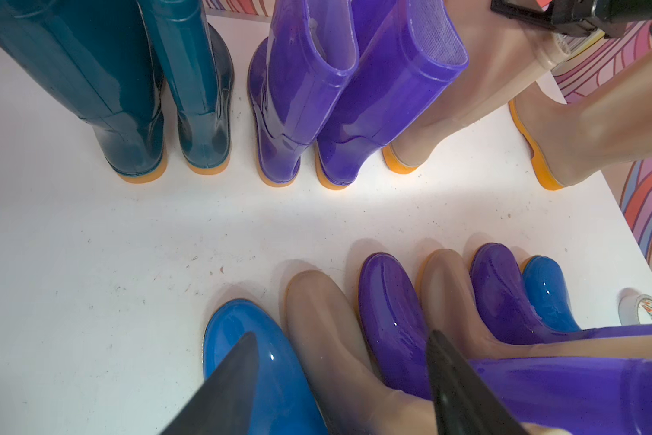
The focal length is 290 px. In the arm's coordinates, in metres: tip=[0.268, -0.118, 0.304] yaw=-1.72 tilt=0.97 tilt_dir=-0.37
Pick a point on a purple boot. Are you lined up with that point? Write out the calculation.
Purple boot: at (304, 62)
Where the gripper would land if it went straight down: (264, 341)
Error right in the picture ≈ -0.014 m (as if seen from straight overhead; perspective puts the point's pixel right of the landing spot)
Error up in the picture ≈ 0.156 m
Picture right, in the arm's axes = (cos(yaw), sin(yaw)) = (cos(-1.72), sin(-1.72)) = (-0.149, -0.989)
Picture up, in the arm's axes = (-sin(yaw), cos(yaw)) = (0.989, -0.149)
Move = error right × picture right + error up × picture up = -0.014 × (-0.149, -0.989) + 0.156 × (0.989, -0.149) = (0.156, -0.009) m
New position = tip + move = (0.268, -0.118) + (0.156, -0.009) = (0.424, -0.127) m
Length of the move = √(0.156² + (-0.009)²) = 0.156 m
Lined up (within 0.02 m)? 0.156 ≥ 0.02, so no
